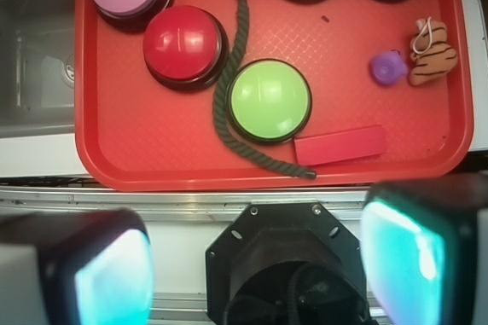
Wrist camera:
Could you tell me whether the orange striped plush toy near (432,55) would fit into a gap 5.8 centimeters wide? (yes/no)
yes
How far away from the viewer does the orange striped plush toy near (432,55) sit?
approximately 26.3 centimeters
Please determine how far apart the orange striped plush toy near (432,55) and the red tray near (147,138) are.
approximately 29.4 centimeters
